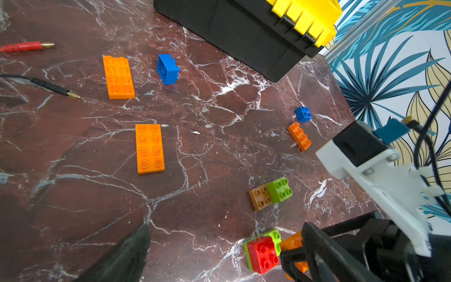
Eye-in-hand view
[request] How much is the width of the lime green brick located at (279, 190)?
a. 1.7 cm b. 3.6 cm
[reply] b
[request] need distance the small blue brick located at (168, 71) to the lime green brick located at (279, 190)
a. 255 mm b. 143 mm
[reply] a
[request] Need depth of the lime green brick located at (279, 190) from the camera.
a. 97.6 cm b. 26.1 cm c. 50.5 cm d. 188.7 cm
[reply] b
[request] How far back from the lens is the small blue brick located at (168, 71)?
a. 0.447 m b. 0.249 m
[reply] b
